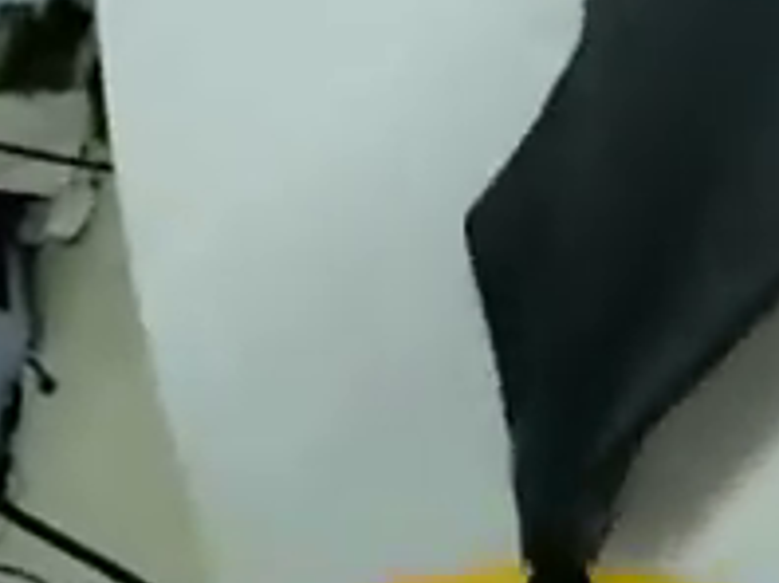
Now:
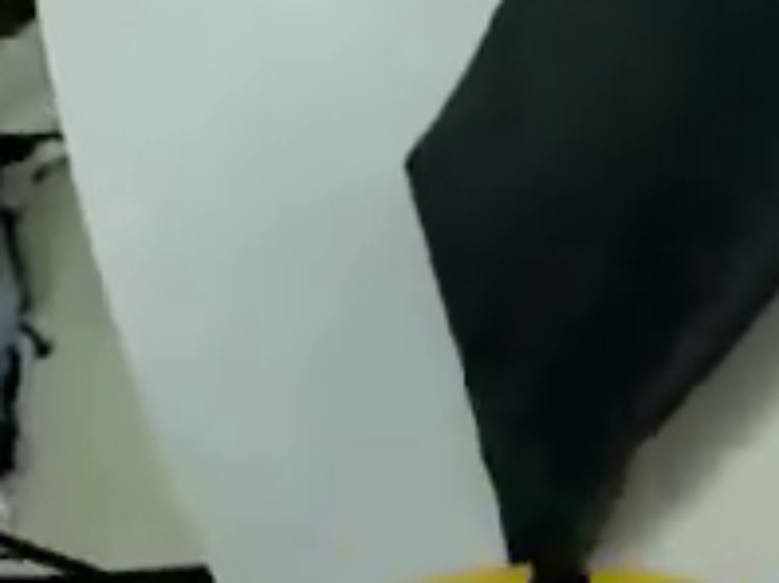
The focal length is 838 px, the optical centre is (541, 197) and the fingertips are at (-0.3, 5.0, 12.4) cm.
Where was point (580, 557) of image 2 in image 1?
[584, 558]
